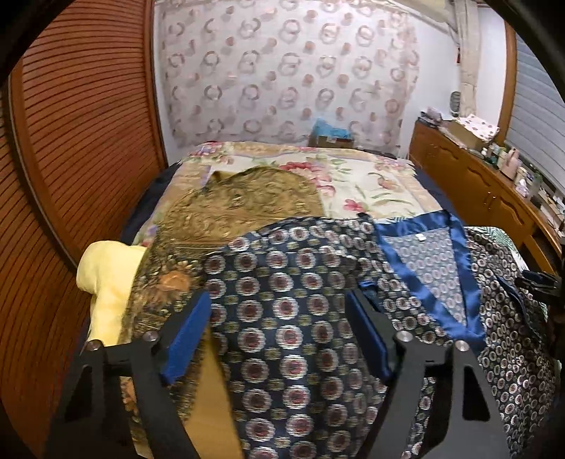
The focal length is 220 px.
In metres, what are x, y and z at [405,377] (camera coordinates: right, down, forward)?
(0.039, 0.042, 0.047)

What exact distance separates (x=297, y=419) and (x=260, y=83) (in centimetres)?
188.1

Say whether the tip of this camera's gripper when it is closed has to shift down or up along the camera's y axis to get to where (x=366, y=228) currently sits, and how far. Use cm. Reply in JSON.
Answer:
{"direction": "up", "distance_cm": 4.4}

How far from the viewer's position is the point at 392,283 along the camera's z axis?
206 millimetres

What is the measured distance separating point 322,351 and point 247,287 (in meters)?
0.064

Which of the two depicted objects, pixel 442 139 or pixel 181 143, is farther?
pixel 181 143

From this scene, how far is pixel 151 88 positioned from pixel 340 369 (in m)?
1.099

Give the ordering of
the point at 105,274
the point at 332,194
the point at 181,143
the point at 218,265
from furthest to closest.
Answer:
the point at 181,143, the point at 332,194, the point at 105,274, the point at 218,265

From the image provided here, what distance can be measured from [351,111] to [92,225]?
1903mm

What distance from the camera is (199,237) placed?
0.617 ft

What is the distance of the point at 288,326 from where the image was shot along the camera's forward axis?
0.418 feet

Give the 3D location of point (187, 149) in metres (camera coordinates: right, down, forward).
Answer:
(-0.816, -0.807, 1.783)

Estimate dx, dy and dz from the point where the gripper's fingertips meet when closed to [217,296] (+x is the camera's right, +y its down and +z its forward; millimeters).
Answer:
(-39, 4, 7)

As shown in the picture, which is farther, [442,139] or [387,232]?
[442,139]

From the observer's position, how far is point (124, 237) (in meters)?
0.554

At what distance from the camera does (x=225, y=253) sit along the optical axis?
157 mm

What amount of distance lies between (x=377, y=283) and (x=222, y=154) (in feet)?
3.294

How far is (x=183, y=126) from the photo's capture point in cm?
163.5

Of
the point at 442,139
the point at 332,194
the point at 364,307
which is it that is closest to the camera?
the point at 364,307

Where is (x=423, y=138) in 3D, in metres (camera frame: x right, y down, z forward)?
(1.331, -0.892, 1.496)

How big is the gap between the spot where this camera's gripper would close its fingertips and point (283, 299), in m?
0.011

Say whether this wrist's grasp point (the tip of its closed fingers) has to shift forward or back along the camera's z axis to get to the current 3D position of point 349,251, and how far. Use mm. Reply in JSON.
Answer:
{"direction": "forward", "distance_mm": 71}

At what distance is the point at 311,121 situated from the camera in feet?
5.374

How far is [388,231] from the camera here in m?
0.276

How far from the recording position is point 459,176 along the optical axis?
3.754 feet

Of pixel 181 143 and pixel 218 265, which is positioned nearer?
pixel 218 265

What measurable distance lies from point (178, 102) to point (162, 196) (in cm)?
135.7
